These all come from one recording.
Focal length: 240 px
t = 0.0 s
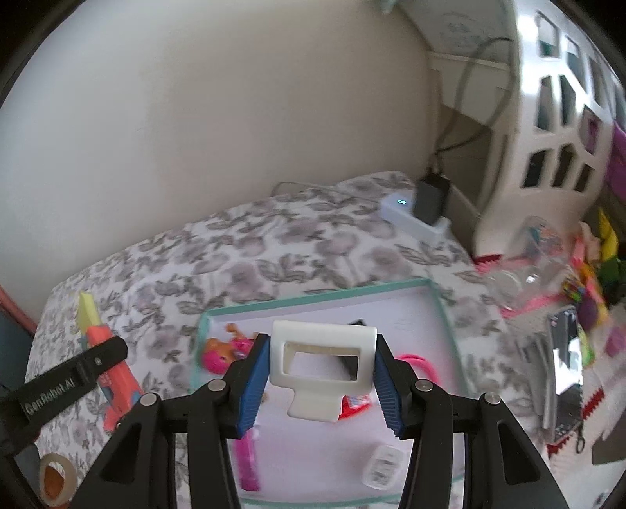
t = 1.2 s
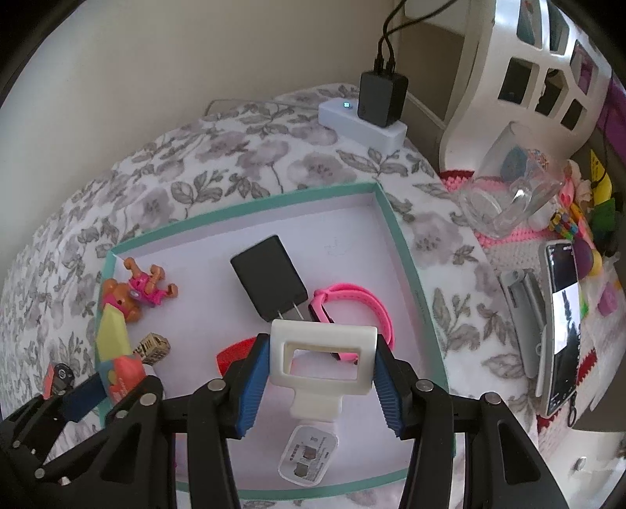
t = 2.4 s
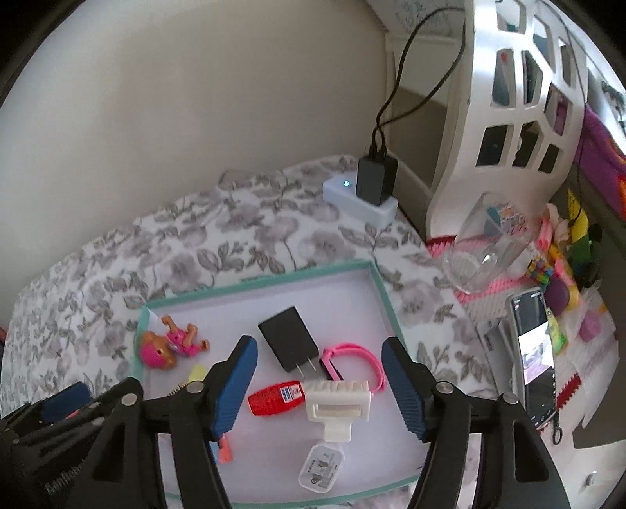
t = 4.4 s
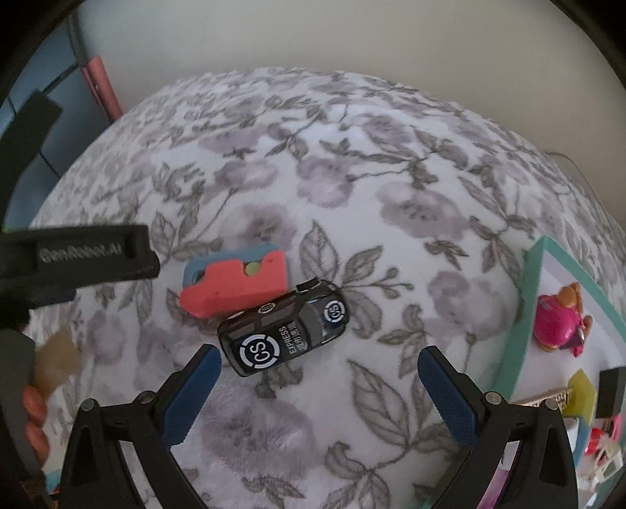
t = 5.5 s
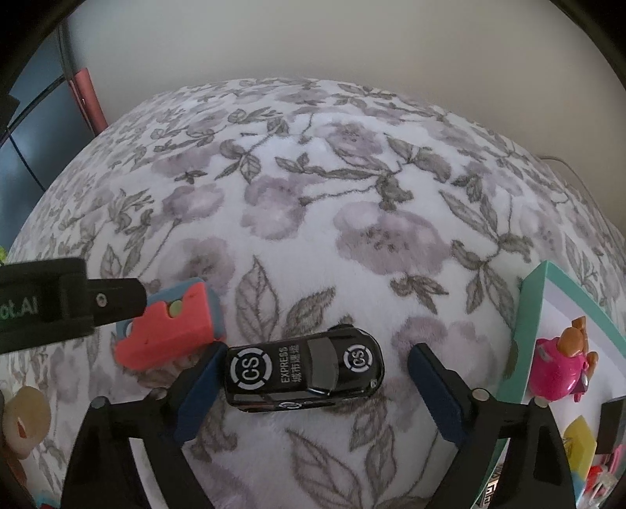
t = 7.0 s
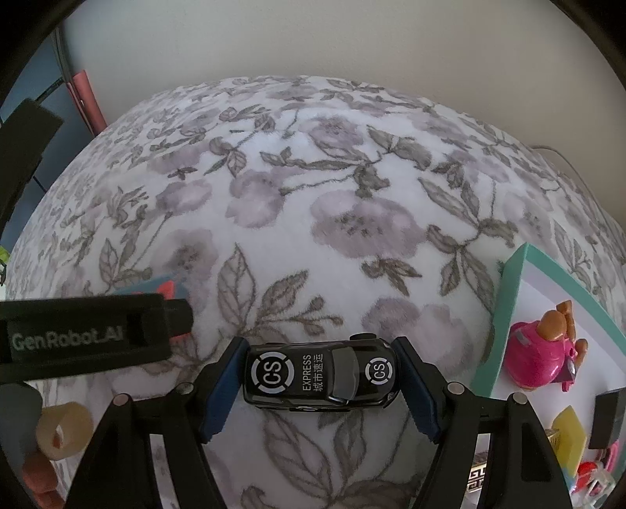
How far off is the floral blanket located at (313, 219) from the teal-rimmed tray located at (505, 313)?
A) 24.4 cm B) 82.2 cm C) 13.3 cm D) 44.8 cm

C) 13.3 cm

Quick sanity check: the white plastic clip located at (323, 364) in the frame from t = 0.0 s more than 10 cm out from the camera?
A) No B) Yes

B) Yes

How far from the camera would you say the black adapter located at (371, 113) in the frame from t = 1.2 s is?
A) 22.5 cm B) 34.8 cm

A) 22.5 cm

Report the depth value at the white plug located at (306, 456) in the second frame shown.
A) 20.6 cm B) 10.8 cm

B) 10.8 cm

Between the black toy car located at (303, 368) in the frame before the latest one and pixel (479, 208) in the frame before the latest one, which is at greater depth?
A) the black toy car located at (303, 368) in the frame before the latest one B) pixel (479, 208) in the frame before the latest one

B) pixel (479, 208) in the frame before the latest one

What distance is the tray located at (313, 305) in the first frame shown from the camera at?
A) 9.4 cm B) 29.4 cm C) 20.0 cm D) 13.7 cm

B) 29.4 cm

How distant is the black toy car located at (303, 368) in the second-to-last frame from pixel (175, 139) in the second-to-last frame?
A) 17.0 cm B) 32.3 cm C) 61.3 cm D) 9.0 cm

B) 32.3 cm

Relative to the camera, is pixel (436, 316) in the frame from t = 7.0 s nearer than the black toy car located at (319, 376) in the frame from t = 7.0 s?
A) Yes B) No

B) No

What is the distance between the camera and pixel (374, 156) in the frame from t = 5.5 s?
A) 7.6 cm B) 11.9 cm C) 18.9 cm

C) 18.9 cm

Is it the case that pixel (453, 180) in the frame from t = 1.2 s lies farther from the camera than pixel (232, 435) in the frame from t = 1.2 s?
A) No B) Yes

B) Yes

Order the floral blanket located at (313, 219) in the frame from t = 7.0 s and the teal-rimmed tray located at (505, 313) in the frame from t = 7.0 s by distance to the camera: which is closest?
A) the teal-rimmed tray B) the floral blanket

A) the teal-rimmed tray

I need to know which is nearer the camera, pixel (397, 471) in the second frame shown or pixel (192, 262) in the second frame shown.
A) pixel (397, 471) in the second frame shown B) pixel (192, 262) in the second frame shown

A) pixel (397, 471) in the second frame shown

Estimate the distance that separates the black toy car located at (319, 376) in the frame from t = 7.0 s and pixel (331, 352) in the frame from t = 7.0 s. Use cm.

1.0 cm

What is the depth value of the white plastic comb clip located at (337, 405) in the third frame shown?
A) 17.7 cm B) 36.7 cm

A) 17.7 cm

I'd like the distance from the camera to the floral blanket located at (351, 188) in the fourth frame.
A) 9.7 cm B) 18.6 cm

B) 18.6 cm

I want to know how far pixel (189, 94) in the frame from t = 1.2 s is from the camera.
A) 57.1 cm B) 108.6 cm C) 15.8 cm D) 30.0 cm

D) 30.0 cm

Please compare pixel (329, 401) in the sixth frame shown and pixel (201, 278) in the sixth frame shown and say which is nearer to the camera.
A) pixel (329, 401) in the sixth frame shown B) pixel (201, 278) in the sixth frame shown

A) pixel (329, 401) in the sixth frame shown

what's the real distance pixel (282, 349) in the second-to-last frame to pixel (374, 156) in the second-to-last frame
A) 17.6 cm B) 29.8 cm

A) 17.6 cm

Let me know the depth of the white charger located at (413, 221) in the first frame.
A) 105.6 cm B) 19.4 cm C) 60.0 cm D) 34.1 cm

D) 34.1 cm

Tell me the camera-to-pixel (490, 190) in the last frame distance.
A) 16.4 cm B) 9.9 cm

A) 16.4 cm

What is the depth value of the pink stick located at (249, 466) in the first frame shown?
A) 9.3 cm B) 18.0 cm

B) 18.0 cm

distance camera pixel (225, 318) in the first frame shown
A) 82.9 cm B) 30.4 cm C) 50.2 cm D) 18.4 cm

B) 30.4 cm

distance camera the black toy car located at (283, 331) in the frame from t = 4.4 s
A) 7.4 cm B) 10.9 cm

B) 10.9 cm

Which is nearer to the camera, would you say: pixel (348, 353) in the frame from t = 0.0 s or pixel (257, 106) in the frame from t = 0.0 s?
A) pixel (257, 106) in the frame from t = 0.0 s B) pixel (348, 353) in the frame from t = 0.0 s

B) pixel (348, 353) in the frame from t = 0.0 s

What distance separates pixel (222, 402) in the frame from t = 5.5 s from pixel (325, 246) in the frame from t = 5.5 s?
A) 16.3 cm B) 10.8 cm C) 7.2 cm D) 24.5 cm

B) 10.8 cm

